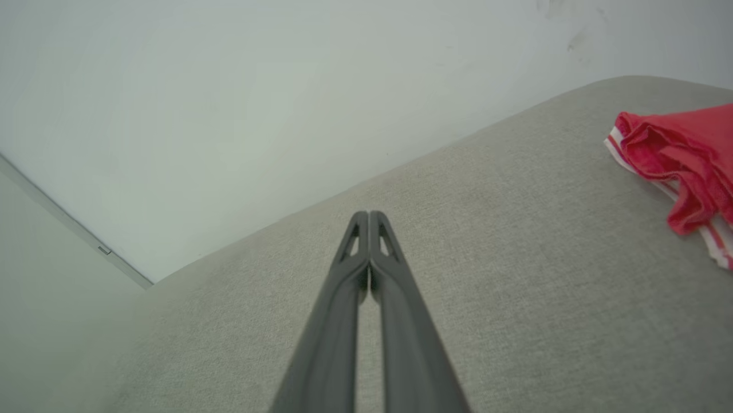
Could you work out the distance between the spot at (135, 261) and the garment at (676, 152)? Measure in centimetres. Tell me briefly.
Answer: roughly 129.5 centimetres
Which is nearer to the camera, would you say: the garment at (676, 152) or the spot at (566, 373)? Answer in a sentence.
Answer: The closer one is the spot at (566, 373).
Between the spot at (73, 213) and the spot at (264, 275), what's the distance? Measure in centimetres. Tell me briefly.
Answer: About 91.7 centimetres apart.
